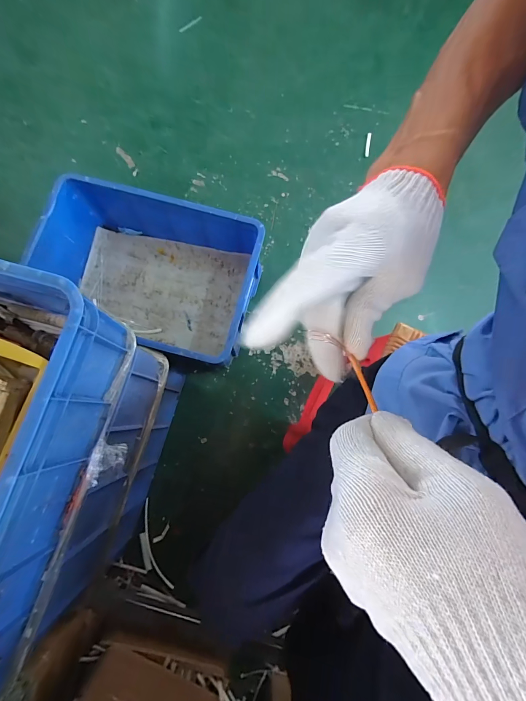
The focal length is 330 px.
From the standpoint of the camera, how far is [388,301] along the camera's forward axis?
0.217 m

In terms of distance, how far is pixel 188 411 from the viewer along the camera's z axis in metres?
1.046

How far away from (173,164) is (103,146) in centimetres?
32.9

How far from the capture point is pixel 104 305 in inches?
44.38

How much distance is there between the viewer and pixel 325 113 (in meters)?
1.466

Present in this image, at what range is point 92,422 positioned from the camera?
21.61 inches

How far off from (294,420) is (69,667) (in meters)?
0.776

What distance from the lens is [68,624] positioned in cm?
72.4

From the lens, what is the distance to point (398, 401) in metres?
0.401

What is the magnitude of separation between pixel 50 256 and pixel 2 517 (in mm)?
858

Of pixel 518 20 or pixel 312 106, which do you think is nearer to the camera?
pixel 518 20

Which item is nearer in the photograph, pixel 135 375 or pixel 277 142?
pixel 135 375

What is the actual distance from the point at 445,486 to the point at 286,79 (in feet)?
5.700

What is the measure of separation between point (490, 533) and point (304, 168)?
139.3cm

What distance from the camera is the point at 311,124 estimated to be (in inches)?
54.74

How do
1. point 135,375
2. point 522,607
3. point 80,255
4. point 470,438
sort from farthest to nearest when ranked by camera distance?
point 80,255, point 135,375, point 470,438, point 522,607

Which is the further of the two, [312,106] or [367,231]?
[312,106]

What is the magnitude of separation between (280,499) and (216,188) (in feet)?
3.778

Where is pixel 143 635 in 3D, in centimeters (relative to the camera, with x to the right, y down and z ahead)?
(-29.4, 70.4, 80.4)

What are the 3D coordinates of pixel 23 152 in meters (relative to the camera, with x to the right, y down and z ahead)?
(-0.977, -0.810, 1.333)

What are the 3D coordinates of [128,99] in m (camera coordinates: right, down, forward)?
(-0.619, -1.154, 1.500)

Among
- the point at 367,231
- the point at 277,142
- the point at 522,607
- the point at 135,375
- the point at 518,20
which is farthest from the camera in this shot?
the point at 277,142

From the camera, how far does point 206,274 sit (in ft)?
3.786
